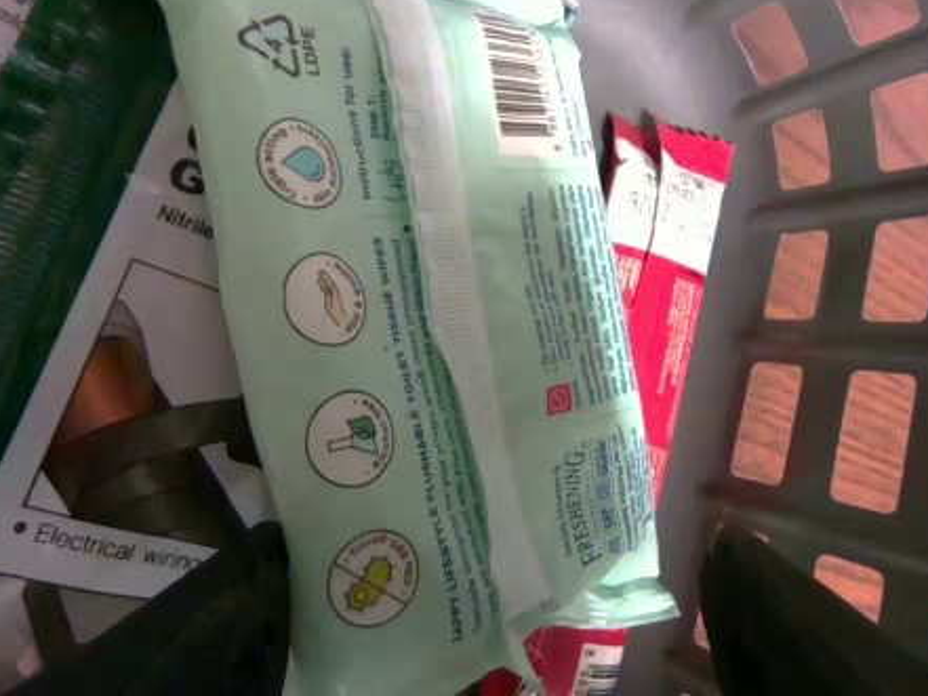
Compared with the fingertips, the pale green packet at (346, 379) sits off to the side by 0.8 inches to the left.
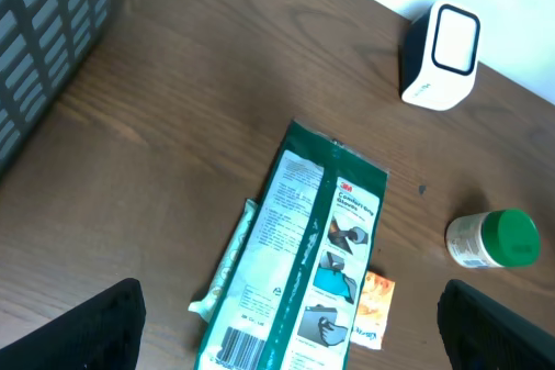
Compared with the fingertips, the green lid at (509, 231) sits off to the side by 10.0 inches to the right.
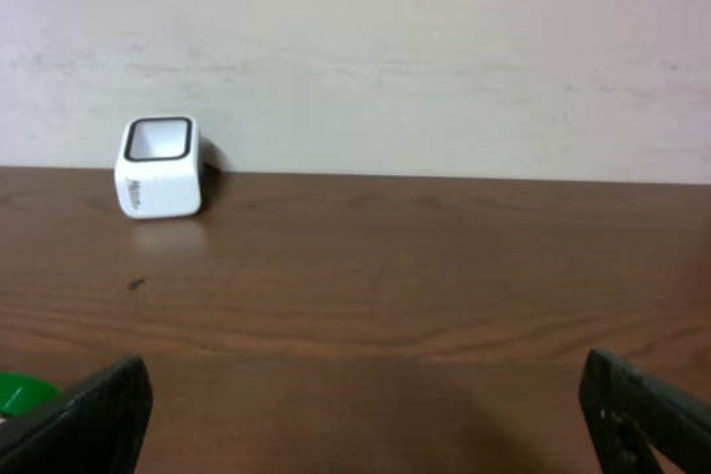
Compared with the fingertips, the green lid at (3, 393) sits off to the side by 6.9 inches to the left.
